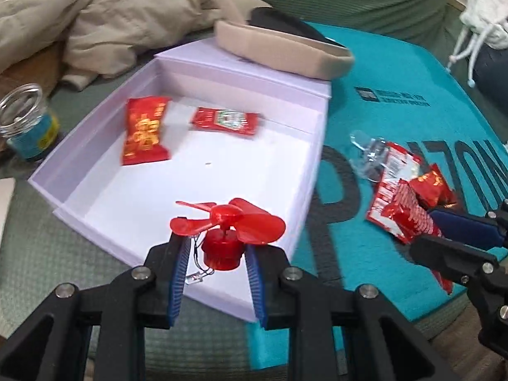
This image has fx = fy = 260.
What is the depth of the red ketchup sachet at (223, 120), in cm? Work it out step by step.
Real size ~ 8.0 cm
Edges: (192, 117), (258, 125)
Apparent size = sqrt((258 - 192)**2 + (125 - 117)**2) = 66 px
Distance = focal length * real size / apparent size = 260 * 8.0 / 66 = 31.5 cm
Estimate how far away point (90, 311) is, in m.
0.06
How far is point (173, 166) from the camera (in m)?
0.27
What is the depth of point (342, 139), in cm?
29.8
